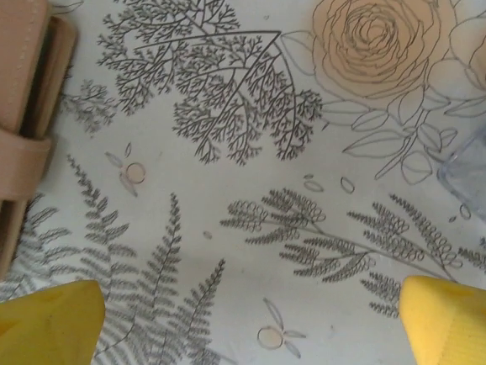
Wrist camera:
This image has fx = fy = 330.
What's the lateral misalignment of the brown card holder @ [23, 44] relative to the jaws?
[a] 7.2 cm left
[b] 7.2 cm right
a
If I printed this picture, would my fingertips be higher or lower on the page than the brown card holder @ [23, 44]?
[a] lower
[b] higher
a
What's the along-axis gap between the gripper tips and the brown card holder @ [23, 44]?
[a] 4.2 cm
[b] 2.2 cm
a
